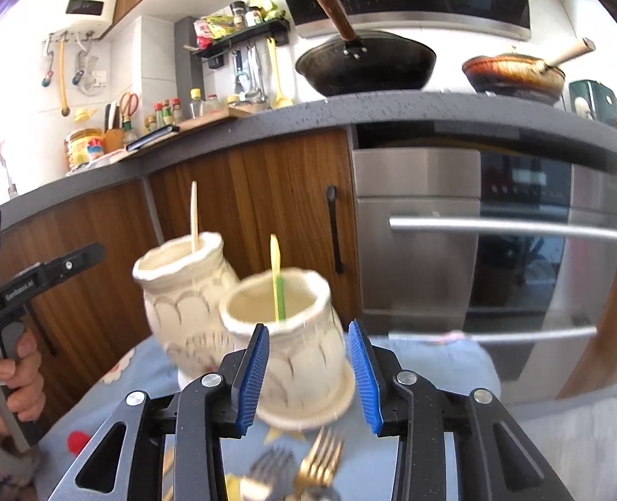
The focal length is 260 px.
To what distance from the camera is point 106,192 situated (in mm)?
427

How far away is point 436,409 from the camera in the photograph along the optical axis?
2.25 inches

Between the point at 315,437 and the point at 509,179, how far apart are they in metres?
0.427

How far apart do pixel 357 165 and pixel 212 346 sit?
0.325 m

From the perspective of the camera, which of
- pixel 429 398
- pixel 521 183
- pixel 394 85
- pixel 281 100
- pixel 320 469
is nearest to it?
pixel 429 398

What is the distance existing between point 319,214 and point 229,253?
0.213 meters

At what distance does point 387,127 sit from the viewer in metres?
0.382

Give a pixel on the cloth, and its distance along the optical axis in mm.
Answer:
[429,359], 232 mm

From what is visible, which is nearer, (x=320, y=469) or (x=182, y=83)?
(x=320, y=469)

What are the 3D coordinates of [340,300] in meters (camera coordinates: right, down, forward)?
(0.060, 0.093, 0.485)

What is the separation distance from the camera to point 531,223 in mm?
284

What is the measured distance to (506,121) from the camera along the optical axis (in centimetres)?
25.6

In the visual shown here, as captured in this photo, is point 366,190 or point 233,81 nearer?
point 366,190

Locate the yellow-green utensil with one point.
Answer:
(277, 278)

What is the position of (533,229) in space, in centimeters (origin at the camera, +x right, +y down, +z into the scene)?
(33.2, -3.8, 28.1)

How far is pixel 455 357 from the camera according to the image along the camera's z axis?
0.228 meters

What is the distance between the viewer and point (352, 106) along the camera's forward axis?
12.81 inches

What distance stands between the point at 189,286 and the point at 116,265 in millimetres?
434

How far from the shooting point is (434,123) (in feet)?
1.335
